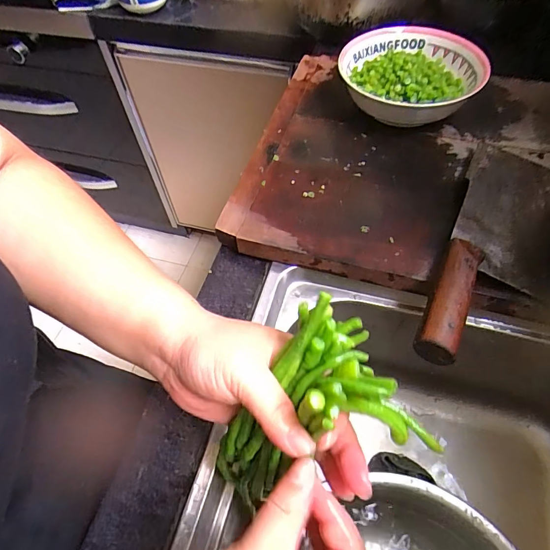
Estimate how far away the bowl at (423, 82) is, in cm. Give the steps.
Endpoints: (338, 70), (491, 70)
Physical span ≈ 20.1 cm
Span in the image = 491 − 338 = 153 px
Focal length ≈ 390 px
Depth = focal length × physical span / span in the image = 390 × 20.1 / 153 = 51.2 cm
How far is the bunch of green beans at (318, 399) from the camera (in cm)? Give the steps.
Endpoints: (228, 482), (393, 378)
Physical span ≈ 11.0 cm
Span in the image = √((393 − 228)² + (482 − 378)²) = 195 px
Depth = focal length × physical span / span in the image = 390 × 11.0 / 195 = 22.0 cm
